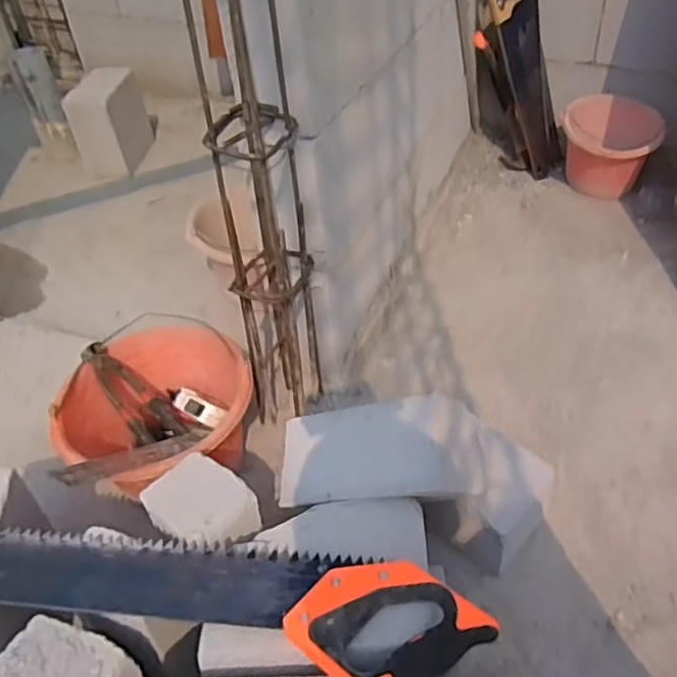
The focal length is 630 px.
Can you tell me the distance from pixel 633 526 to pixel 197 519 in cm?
54.3

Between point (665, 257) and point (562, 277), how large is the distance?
24.5 centimetres

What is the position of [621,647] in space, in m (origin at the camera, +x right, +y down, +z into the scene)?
(0.320, 0.348, 0.690)

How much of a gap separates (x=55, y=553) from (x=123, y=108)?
1277mm

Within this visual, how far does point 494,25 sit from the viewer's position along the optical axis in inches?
52.19

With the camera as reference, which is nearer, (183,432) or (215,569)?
(215,569)

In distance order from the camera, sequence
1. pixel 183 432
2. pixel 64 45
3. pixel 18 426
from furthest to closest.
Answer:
pixel 64 45 → pixel 18 426 → pixel 183 432

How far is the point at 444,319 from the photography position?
111.5 centimetres

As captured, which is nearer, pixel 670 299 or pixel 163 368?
pixel 163 368

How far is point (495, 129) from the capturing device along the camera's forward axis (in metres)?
1.550

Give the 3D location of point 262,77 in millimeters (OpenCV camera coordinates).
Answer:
(-81, -292, 704)

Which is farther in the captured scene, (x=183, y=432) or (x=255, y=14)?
(x=183, y=432)

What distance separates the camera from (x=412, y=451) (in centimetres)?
63.7

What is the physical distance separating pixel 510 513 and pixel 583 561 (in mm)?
145

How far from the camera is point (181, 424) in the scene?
903 millimetres

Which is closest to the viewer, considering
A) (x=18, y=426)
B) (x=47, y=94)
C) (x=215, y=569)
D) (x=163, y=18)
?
(x=215, y=569)

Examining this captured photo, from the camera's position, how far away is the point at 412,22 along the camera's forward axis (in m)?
0.983

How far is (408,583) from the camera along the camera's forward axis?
55.8cm

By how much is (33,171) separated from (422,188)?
997 millimetres

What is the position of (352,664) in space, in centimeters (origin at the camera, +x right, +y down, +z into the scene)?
(1.4, 26.2, 52.4)

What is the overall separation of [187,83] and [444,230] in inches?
42.08

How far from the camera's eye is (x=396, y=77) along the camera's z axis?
0.970m

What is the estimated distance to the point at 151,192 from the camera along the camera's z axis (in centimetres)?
157.3
